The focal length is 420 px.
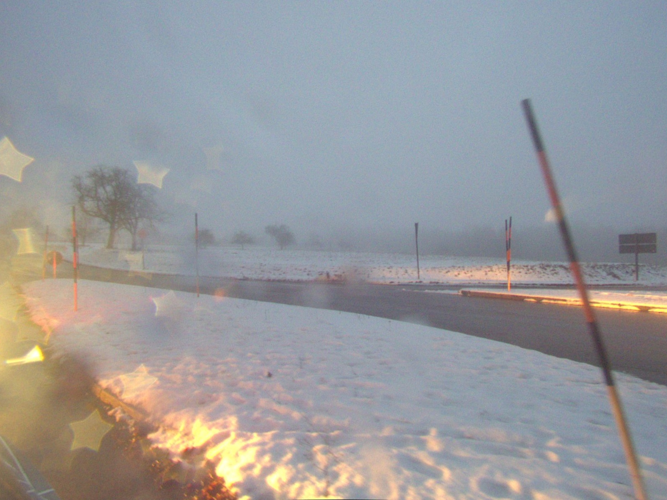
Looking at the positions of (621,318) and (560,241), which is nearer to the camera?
(560,241)

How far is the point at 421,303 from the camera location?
36.3 ft

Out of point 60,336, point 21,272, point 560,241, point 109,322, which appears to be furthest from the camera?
point 21,272

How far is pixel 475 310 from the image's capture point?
387 inches

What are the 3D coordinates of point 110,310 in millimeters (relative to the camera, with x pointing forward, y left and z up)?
(9144, 4836, -1283)

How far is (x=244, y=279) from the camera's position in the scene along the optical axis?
22.0 metres

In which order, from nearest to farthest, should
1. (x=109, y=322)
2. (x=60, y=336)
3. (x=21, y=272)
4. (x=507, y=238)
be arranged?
(x=60, y=336), (x=109, y=322), (x=507, y=238), (x=21, y=272)

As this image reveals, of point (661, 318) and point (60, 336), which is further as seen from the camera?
point (661, 318)

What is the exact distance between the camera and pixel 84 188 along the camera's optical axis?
48109 millimetres

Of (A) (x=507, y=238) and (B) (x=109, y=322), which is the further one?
(A) (x=507, y=238)

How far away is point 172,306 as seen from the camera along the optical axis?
9.38m

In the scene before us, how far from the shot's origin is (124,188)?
143 ft

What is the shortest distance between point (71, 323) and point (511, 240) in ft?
39.5

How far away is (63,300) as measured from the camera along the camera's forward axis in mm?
11031

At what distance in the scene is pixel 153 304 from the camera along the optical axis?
9657mm

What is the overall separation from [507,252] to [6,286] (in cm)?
1983

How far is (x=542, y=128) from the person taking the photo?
92.1 inches

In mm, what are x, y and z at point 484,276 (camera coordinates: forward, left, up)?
(22935, -8387, -1460)

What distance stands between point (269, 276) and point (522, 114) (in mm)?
23300

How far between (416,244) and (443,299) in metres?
8.96

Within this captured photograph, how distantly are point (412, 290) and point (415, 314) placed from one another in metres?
7.01

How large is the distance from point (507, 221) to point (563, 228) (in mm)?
11576

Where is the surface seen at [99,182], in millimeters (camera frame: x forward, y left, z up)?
(44920, 24917, 7019)
